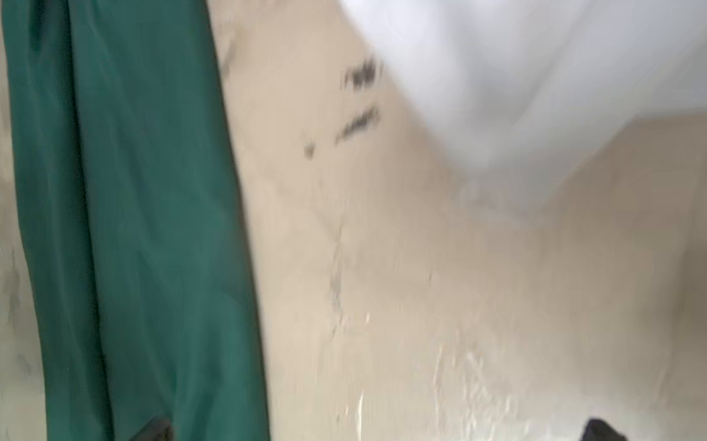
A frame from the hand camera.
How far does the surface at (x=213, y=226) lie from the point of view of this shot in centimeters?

22.3cm

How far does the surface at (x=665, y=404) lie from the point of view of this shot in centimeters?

11.6cm

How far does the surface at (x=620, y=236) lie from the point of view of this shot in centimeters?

11.9cm

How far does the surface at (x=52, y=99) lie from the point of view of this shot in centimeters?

32.8cm

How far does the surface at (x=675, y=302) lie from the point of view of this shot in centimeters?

11.2cm

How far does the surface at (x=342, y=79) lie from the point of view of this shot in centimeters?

17.5cm

